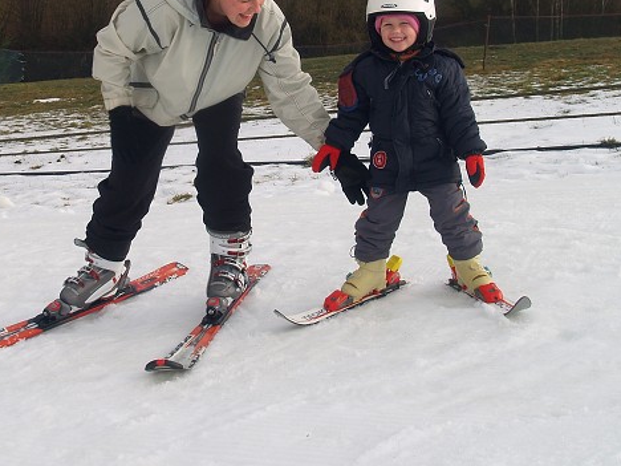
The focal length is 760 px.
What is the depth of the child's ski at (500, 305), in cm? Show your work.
Edges: (446, 284), (531, 305)
True span ≈ 33.8 cm
Span in the image = sqrt((531 - 446)^2 + (305 - 284)^2) = 88 px
Distance = focal length * true span / span in the image = 760 * 33.8 / 88 = 291.9 cm
